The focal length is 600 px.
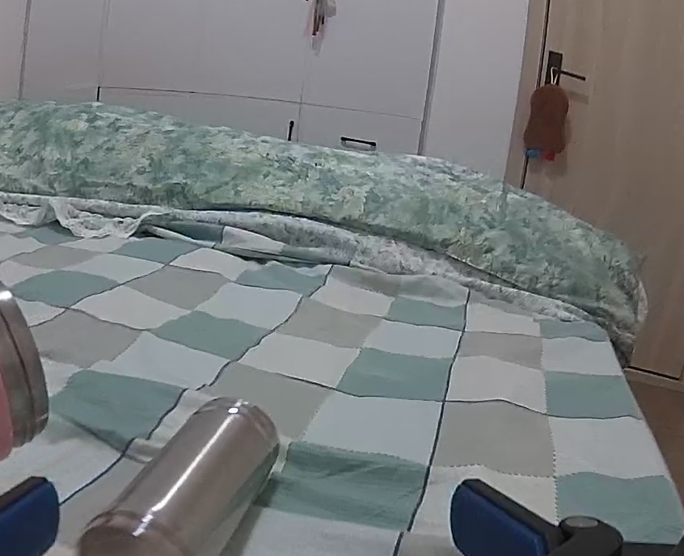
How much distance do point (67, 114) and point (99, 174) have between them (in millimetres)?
297

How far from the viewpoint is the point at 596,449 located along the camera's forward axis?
46.4 centimetres

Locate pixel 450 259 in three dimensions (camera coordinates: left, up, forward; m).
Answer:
(-0.166, 0.030, 0.910)

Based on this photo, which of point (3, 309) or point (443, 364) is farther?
point (443, 364)

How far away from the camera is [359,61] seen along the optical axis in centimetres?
204.5

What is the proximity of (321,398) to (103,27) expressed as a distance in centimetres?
224.3

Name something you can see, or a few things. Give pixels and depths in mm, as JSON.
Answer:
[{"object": "rumpled green quilt", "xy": [256, 169], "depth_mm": 1006}, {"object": "steel flask", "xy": [187, 514], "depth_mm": 268}, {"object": "door", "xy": [652, 80], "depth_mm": 1852}]

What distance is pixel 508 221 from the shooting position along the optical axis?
38.20 inches

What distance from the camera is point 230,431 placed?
1.139ft

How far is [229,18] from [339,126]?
593mm

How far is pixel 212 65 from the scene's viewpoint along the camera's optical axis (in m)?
2.150

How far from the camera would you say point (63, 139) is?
3.831 ft

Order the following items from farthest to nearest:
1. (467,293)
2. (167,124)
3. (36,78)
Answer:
(36,78), (167,124), (467,293)

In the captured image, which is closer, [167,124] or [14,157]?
[14,157]

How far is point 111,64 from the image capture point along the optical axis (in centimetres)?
223.0

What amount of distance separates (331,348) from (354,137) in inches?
62.33

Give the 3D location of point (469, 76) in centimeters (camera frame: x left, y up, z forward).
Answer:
(-45.3, 69.9, 198.5)

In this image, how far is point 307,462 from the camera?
412 mm
